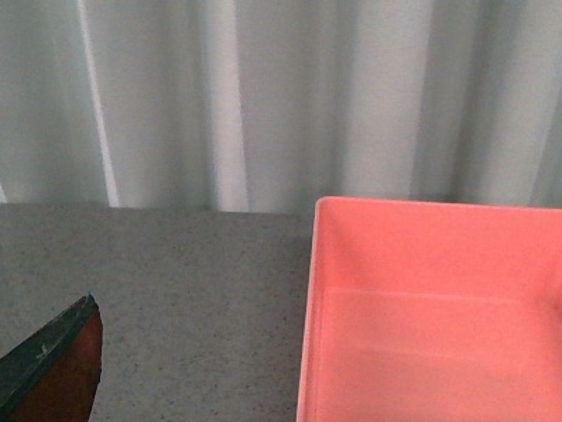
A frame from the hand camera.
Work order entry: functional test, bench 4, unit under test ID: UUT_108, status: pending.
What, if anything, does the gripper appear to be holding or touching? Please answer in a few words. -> Nothing that can be seen.
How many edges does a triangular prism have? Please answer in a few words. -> Nine edges.
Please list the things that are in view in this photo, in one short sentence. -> The photo shows a coral-red open container, a grey speckled surface, a pale grey curtain, and part of a dark gripper finger.
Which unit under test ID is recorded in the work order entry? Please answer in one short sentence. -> The recorded unit under test ID is UUT_108.
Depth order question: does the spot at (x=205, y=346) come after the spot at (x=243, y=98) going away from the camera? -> No.
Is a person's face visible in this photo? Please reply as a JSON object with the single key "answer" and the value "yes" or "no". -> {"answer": "no"}
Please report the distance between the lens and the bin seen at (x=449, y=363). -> In camera coordinates, the bin seen at (x=449, y=363) has a depth of 0.484 m.
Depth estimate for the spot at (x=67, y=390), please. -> Looking through the camera, the spot at (x=67, y=390) is about 0.086 m away.
